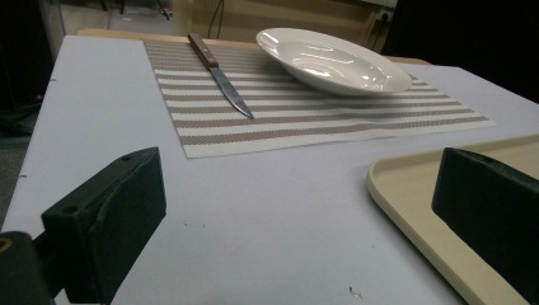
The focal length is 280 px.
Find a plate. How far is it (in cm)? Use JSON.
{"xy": [333, 65], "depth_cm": 41.1}
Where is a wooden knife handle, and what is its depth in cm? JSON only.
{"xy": [198, 46], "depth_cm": 35.7}
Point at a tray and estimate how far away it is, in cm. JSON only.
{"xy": [401, 179], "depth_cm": 22.7}
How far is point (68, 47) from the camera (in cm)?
29.5
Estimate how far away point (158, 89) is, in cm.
26.5
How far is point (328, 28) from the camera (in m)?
1.768
